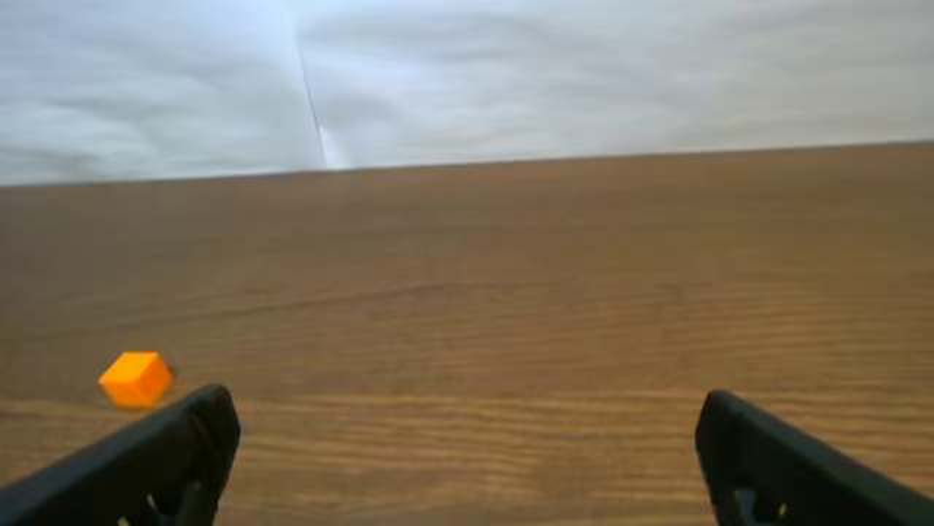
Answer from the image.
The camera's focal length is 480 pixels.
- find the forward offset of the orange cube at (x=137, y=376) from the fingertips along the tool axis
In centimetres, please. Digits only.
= 17.2
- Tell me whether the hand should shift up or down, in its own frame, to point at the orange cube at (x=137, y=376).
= down
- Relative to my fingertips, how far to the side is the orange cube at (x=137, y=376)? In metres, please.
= 0.226 to the left
